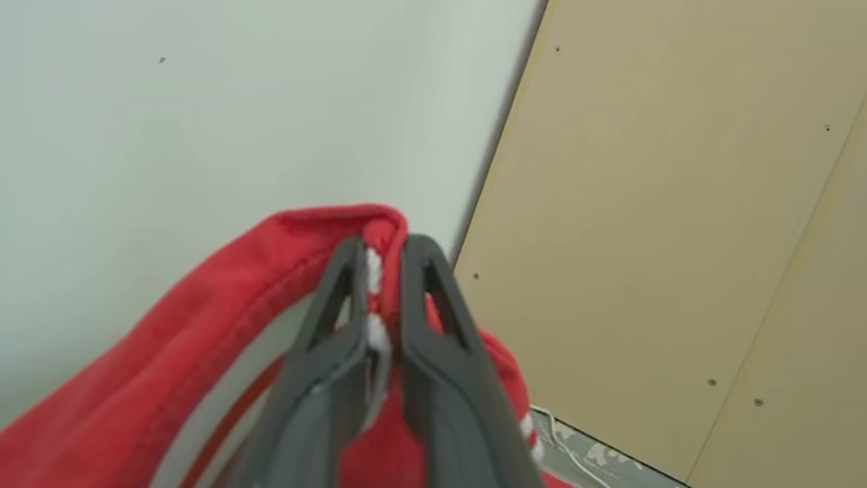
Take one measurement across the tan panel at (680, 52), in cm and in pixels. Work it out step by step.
True size ≈ 41.2 cm
Edges: (549, 2), (854, 118)
Size in pixels = √((854 − 549)² + (118 − 2)²) = 326 px
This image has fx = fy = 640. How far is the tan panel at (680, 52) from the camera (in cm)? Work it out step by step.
Distance = focal length × true size ÷ size in pixels = 640 × 41.2 ÷ 326 = 80.9 cm
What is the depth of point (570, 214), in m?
0.92
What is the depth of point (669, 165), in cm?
85.4
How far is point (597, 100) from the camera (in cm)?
89.1
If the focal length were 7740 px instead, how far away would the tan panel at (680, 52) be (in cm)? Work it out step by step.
Distance = focal length × true size ÷ size in pixels = 7740 × 41.2 ÷ 326 = 978.2 cm
